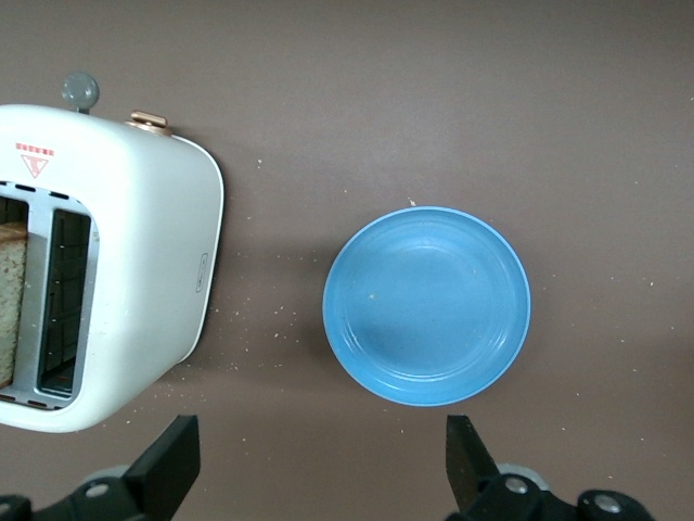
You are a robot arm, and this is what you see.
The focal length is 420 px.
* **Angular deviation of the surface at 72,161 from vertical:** 87 degrees
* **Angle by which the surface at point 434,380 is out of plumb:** 62 degrees
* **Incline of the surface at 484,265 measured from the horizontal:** 16 degrees
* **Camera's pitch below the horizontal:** 81 degrees
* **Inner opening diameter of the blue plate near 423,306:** 18.7 cm
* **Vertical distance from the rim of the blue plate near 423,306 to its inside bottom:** 1.8 cm
